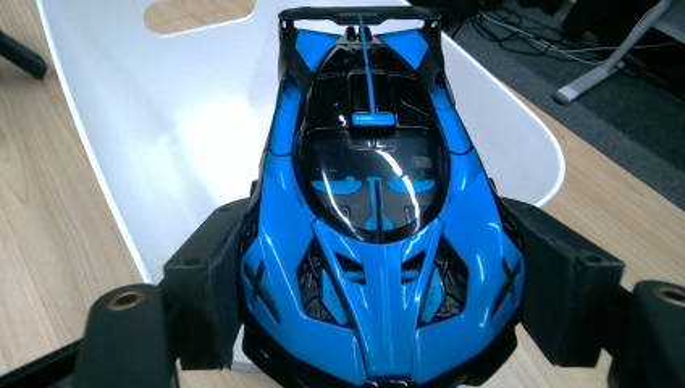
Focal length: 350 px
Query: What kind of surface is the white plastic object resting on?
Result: A light wood-grain surface.
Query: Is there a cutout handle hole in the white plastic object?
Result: Yes, near the top.
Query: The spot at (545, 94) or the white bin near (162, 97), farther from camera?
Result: The spot at (545, 94).
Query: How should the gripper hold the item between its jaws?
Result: Gently by both sides, avoiding the rear wing.
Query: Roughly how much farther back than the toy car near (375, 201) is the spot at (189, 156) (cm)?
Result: Approximately 22.2 cm.
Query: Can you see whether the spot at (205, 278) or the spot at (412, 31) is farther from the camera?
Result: The spot at (412, 31).
